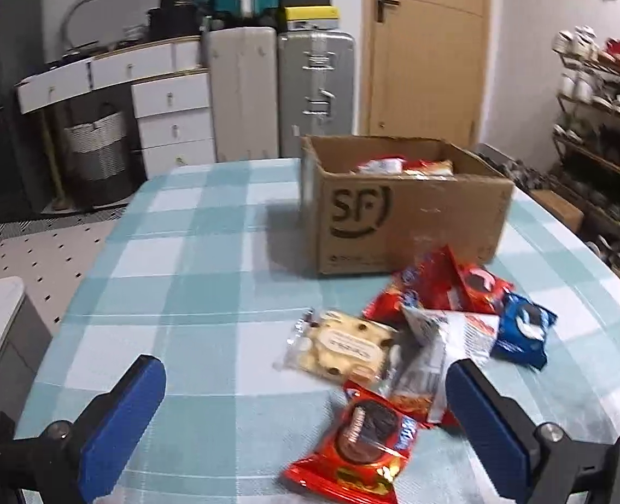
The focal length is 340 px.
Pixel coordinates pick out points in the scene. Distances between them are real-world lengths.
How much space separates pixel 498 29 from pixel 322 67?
1642 mm

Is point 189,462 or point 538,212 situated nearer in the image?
point 189,462

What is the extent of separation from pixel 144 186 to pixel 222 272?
1.078 feet

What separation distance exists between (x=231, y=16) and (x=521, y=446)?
174.6 centimetres

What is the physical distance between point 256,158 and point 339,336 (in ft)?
4.843

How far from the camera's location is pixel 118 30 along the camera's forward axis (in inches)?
55.74

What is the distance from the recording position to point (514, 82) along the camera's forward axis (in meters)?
1.888

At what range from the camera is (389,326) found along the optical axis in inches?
11.09

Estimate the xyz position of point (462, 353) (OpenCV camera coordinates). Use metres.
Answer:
(0.104, 0.068, 0.205)

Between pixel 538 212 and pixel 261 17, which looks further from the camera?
pixel 261 17

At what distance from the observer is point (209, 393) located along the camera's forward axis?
22.9cm

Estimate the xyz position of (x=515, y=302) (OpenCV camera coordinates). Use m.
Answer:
(0.195, 0.047, 0.274)

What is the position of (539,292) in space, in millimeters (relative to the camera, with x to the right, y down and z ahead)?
(267, 45, 323)

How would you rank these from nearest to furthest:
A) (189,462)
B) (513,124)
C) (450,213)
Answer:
(189,462)
(450,213)
(513,124)

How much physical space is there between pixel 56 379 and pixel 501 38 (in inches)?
115.45

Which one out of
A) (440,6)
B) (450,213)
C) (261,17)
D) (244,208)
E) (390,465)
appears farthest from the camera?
(440,6)

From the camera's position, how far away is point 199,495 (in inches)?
6.34

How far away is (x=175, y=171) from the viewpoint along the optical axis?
24.35 inches

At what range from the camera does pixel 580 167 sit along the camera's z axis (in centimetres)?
129.5

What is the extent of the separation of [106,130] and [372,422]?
5.733 feet

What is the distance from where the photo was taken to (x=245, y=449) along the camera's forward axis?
19.3 cm

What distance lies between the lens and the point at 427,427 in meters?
0.202

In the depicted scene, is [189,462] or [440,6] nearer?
[189,462]
